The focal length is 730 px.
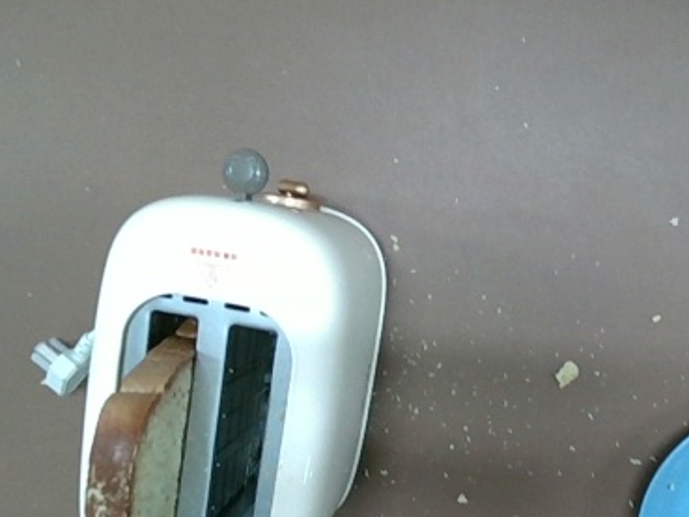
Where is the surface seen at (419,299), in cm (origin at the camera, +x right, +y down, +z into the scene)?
(5.5, 3.0, 52.1)

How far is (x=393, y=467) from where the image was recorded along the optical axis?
52.9cm

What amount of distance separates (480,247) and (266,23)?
0.215 meters

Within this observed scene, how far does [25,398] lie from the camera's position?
579 mm

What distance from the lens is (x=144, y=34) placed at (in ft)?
1.804

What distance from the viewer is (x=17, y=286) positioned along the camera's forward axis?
575mm

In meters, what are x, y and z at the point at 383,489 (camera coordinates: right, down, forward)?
(0.029, 0.174, 0.531)

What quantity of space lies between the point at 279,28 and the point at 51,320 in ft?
0.890

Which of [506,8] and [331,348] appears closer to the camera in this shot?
[331,348]

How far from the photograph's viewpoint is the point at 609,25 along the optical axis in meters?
0.491

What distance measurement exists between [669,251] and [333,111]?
0.256 meters

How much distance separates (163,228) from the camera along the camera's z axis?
14.94 inches

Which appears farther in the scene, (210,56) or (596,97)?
(210,56)

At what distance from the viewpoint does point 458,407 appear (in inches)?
20.41

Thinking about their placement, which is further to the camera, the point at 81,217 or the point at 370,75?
the point at 81,217

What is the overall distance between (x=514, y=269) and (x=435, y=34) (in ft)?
0.560

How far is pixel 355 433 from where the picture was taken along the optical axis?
1.605 feet

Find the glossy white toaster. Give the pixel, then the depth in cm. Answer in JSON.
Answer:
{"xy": [322, 370], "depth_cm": 37.4}
